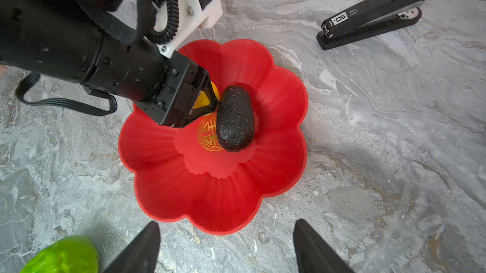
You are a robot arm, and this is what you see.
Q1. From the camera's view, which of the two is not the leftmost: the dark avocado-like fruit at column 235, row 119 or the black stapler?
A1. the black stapler

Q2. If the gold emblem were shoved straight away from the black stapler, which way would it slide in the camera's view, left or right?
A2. left

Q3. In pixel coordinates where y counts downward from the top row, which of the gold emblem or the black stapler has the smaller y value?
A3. the black stapler

